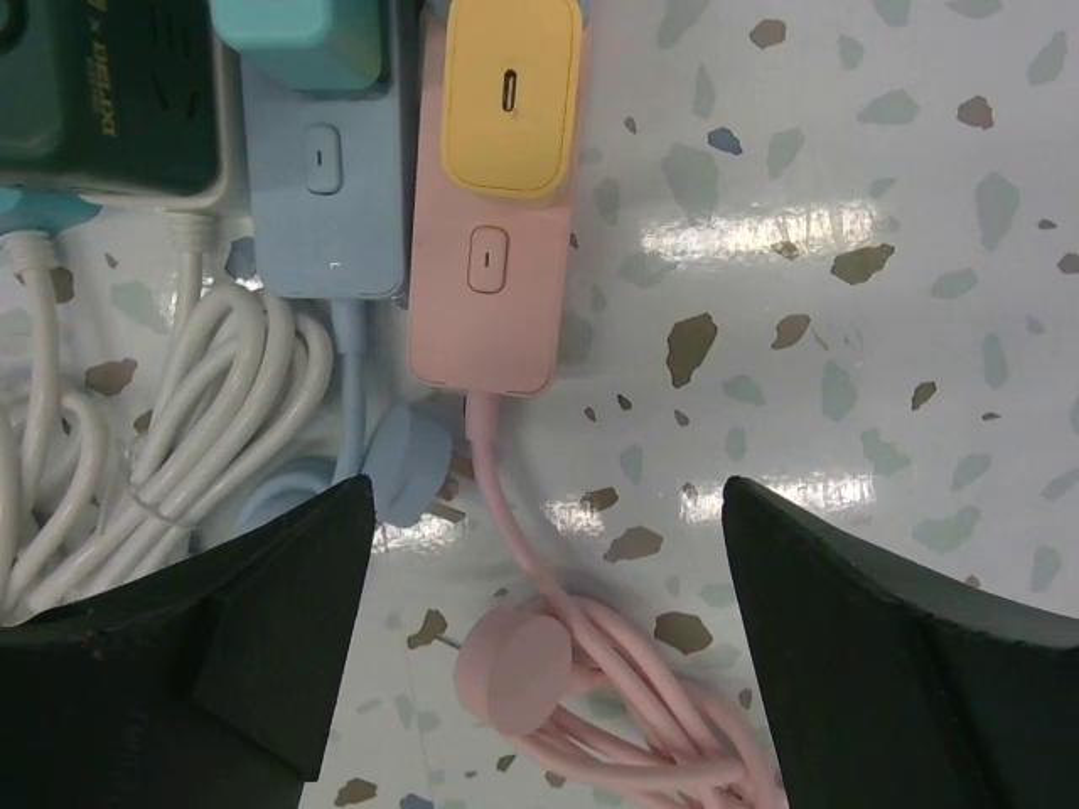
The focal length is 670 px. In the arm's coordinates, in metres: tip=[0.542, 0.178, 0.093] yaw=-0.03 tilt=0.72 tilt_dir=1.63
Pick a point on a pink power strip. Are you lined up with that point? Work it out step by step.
Pink power strip: pixel (489, 257)
Going straight down, the gripper lands at: (565, 433)
Error right in the image ~ -0.020 m
Error up in the image ~ 0.055 m
Image right, in the arm's axes = (cos(yaw), sin(yaw)) = (cos(-0.03), sin(-0.03)) = (1.000, -0.030)
Image up, in the arm's axes = (-sin(yaw), cos(yaw)) = (0.030, 1.000)
Move = error right * image right + error up * image up = -0.020 * (1.000, -0.030) + 0.055 * (0.030, 1.000) = (-0.018, 0.056) m
New position = tip + move = (0.542, 0.178) + (-0.018, 0.056) = (0.524, 0.234) m
Length of the move = sqrt((-0.018)**2 + 0.056**2) = 0.059 m
Lined up (within 0.02 m)? 0.059 >= 0.02, so no
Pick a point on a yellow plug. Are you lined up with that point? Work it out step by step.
Yellow plug: pixel (511, 49)
Going straight down, the gripper lands at: (565, 433)
Error right in the image ~ -0.008 m
Error up in the image ~ 0.093 m
Image right, in the arm's axes = (cos(yaw), sin(yaw)) = (cos(-0.03), sin(-0.03)) = (1.000, -0.030)
Image up, in the arm's axes = (-sin(yaw), cos(yaw)) = (0.030, 1.000)
Move = error right * image right + error up * image up = -0.008 * (1.000, -0.030) + 0.093 * (0.030, 1.000) = (-0.005, 0.093) m
New position = tip + move = (0.542, 0.178) + (-0.005, 0.093) = (0.537, 0.271) m
Length of the move = sqrt((-0.005)**2 + 0.093**2) = 0.093 m
Lined up (within 0.02 m)? 0.093 >= 0.02, so no
